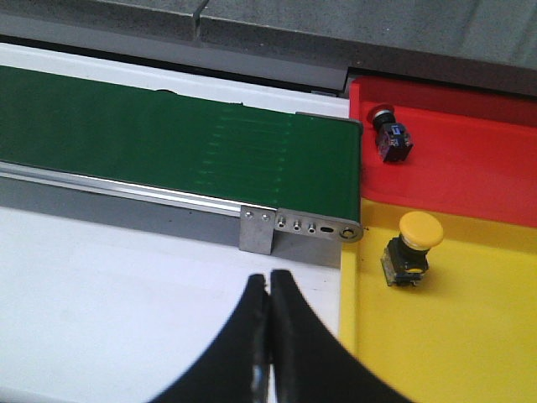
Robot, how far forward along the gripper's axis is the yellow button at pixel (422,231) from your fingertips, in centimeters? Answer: ~22.6 centimeters
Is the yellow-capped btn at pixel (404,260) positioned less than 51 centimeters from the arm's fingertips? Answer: yes
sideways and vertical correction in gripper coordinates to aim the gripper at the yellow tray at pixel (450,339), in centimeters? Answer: 16.0 centimeters to the right, 18.3 centimeters down
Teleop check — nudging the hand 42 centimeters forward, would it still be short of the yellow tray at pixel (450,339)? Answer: no
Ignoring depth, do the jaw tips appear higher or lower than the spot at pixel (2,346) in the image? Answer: higher
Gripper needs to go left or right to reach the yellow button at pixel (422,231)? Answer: right
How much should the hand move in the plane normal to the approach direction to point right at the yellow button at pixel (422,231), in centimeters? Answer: 13.0 centimeters to the right, 8.6 centimeters down
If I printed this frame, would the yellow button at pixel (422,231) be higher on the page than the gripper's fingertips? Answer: yes
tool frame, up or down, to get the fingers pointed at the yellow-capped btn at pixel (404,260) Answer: down
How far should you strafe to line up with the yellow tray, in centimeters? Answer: 16.0 centimeters to the right
